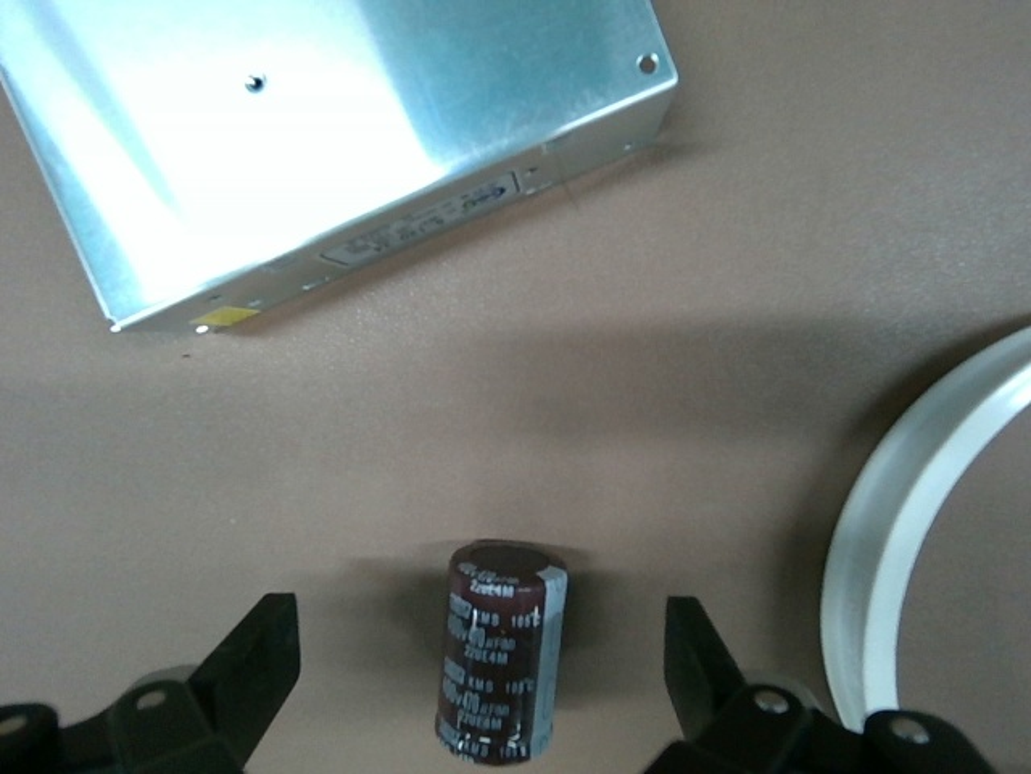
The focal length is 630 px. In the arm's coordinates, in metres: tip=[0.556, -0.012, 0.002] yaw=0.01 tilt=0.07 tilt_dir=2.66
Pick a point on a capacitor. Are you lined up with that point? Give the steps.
Capacitor: pixel (506, 587)
Where the gripper would land: (481, 630)
Error right in the image ≈ 0.008 m
Error up in the image ≈ 0.018 m
Image right, in the arm's axes = (cos(yaw), sin(yaw)) = (cos(0.01), sin(0.01)) = (1.000, 0.010)
Image up, in the arm's axes = (-sin(yaw), cos(yaw)) = (-0.010, 1.000)
Move = error right × image right + error up × image up = 0.008 × (1.000, 0.010) + 0.018 × (-0.010, 1.000) = (0.008, 0.018) m
Target = tip + move = (0.556, -0.012) + (0.008, 0.018) = (0.564, 0.006) m
Length of the move = √(0.008² + 0.018²) = 0.01970 m
Lined up (within 0.02 m)? 0.01970 < 0.02, so yes
